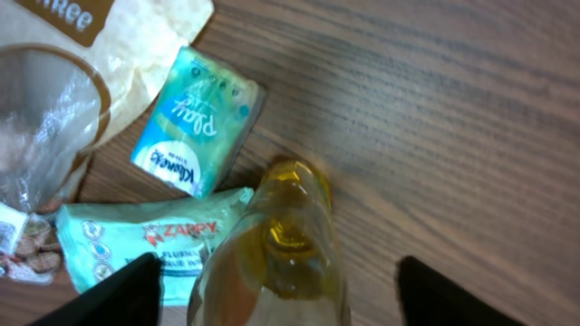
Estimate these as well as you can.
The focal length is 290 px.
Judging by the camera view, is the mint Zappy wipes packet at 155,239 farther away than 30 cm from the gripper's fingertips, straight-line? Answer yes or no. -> No.
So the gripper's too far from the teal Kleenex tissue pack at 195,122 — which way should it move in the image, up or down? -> Up.
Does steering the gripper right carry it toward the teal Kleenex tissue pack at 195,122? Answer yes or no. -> No.
